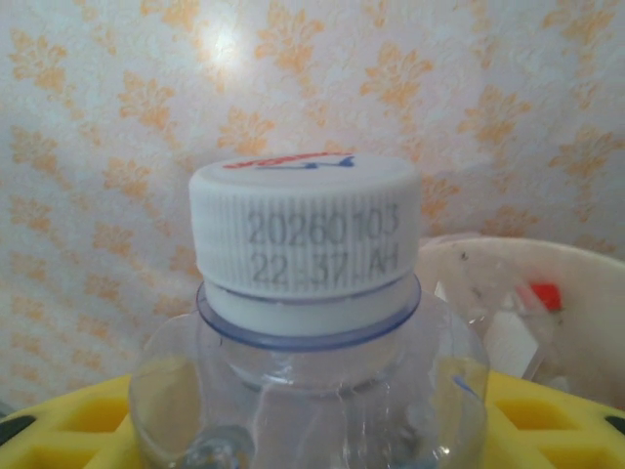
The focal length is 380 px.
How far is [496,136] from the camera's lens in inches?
13.35

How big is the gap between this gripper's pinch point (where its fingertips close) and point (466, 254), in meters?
0.233

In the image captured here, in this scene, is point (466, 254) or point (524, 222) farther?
point (524, 222)

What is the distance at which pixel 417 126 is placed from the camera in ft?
1.114

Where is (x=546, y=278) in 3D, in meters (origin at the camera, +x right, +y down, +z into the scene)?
(0.165, 0.034, 0.271)

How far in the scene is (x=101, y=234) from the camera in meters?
0.448

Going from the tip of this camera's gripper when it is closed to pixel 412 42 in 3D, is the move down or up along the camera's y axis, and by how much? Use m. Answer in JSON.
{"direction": "up", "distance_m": 0.184}

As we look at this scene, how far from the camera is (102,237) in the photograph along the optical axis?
45.0cm

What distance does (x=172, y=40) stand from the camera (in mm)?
312

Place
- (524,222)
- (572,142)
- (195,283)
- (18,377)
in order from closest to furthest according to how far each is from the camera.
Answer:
(572,142)
(524,222)
(195,283)
(18,377)

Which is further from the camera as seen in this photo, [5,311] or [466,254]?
[5,311]

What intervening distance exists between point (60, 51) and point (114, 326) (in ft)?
1.240

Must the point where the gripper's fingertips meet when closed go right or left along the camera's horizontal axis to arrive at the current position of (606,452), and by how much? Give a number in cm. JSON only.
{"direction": "right", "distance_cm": 4.3}

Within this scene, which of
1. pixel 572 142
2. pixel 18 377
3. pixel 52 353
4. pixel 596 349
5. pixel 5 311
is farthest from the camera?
pixel 18 377

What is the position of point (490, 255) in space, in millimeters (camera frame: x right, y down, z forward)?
(132, 18, 287)

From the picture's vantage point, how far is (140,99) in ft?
1.132

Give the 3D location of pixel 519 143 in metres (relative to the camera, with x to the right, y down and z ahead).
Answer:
(0.182, -0.079, 0.341)

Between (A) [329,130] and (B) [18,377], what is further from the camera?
(B) [18,377]

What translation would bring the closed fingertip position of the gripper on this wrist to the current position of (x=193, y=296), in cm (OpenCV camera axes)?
(-16.1, 5.0, 40.5)

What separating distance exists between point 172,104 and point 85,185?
0.148 metres

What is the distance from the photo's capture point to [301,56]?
0.312m

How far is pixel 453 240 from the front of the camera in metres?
0.298

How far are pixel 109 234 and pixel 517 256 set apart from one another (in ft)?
1.396

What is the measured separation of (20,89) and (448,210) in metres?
0.424

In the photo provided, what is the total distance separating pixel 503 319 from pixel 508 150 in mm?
167

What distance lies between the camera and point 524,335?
248mm

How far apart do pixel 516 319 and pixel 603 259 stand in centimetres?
6.4
